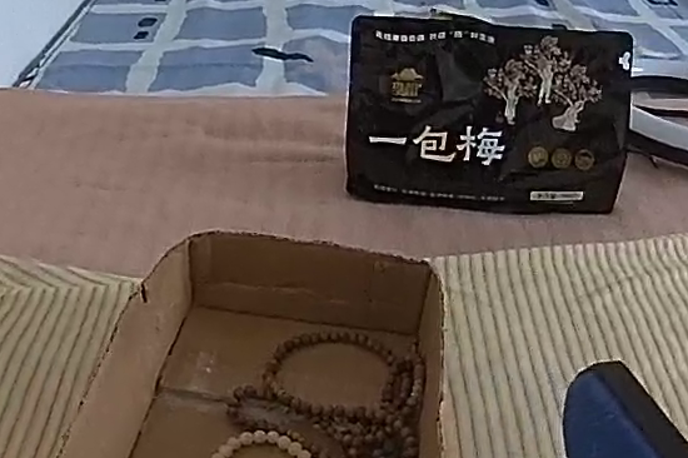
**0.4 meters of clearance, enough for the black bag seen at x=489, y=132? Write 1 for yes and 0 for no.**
1

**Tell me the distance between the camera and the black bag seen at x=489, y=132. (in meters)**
0.599 meters

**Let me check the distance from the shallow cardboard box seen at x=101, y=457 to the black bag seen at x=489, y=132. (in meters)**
0.391 meters

